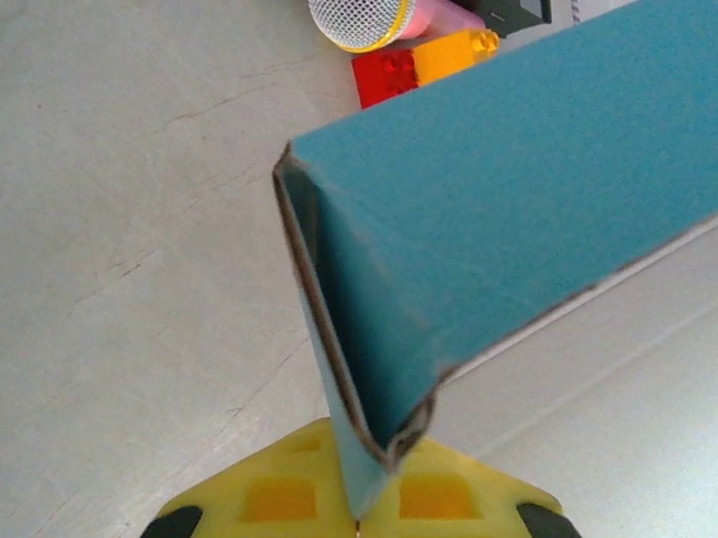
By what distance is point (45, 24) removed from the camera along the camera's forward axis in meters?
0.165

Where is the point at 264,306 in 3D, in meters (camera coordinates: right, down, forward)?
(-0.045, 0.018, 0.235)

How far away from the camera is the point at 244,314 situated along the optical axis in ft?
0.743

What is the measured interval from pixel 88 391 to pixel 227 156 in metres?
0.110

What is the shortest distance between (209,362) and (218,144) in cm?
9.5

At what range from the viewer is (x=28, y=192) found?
161 millimetres

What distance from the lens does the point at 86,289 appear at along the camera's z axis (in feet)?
0.574

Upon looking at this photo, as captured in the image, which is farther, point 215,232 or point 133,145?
point 215,232

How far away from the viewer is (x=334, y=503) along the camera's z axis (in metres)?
0.064

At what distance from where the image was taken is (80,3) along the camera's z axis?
0.568ft

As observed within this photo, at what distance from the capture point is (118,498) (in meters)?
0.183

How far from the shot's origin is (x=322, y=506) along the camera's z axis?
0.064 metres

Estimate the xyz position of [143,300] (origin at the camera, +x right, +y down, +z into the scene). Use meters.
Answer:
(-0.083, 0.012, 0.191)

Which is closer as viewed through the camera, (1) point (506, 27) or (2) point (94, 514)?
(2) point (94, 514)

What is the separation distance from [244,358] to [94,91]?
0.124m

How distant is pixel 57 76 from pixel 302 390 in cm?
17.1

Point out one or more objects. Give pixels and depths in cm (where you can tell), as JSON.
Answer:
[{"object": "box", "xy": [525, 185]}, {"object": "microphone", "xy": [360, 0], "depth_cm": 22.9}]

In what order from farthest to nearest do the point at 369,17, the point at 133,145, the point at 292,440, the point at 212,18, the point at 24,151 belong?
1. the point at 369,17
2. the point at 212,18
3. the point at 133,145
4. the point at 24,151
5. the point at 292,440
